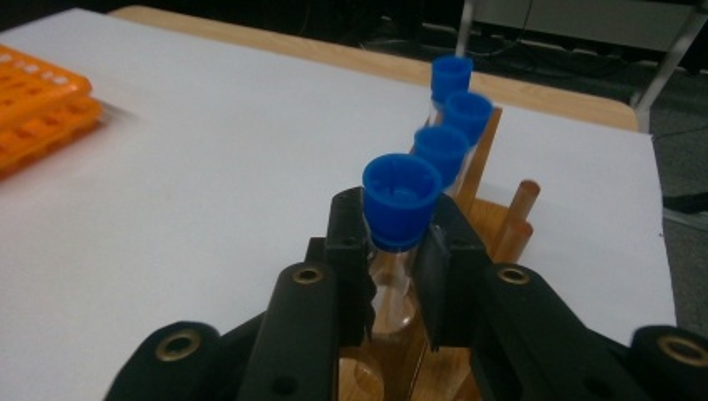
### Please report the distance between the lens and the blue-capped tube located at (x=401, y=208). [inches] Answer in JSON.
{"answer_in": 3.0}

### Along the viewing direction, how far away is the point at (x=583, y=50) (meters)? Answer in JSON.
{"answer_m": 1.775}

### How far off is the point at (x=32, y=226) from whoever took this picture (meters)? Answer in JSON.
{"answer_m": 0.256}

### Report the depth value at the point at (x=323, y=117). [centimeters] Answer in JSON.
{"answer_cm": 34.6}

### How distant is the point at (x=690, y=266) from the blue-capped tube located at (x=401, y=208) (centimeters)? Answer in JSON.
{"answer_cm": 125.1}

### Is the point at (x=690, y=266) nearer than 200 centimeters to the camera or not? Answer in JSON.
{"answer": true}

